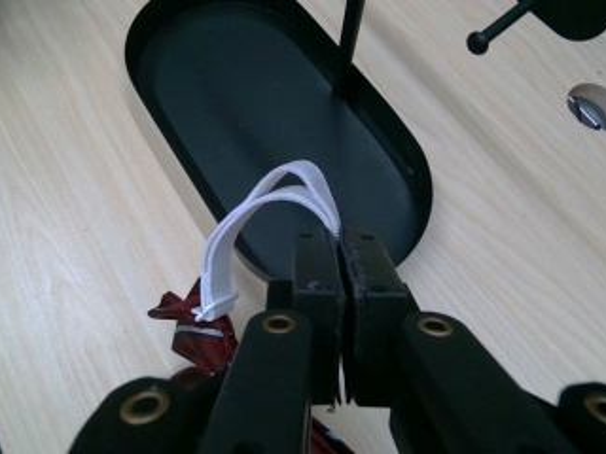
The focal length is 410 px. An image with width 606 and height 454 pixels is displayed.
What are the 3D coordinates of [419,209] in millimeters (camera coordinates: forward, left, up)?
(314, -88, 14)

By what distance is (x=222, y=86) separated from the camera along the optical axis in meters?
0.34

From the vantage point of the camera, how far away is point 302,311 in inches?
3.00

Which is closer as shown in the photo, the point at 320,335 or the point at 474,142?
the point at 320,335

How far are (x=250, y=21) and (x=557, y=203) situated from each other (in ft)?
0.99

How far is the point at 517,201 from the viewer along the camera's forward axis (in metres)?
0.33

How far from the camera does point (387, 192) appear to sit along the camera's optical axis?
1.051 feet

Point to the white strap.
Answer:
[218, 260]

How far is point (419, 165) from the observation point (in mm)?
311

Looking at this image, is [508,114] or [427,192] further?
[508,114]

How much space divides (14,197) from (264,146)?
0.20 m

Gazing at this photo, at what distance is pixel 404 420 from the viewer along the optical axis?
0.225 ft

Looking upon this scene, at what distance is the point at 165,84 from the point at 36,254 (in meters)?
0.17

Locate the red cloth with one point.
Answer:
(197, 331)

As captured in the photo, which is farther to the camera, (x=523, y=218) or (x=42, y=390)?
(x=523, y=218)

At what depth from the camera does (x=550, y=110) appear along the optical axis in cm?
36.1

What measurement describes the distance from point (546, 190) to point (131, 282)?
12.86 inches

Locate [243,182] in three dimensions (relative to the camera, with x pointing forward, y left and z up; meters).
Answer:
(0.316, 0.046, 0.034)

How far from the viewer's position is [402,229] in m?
0.31
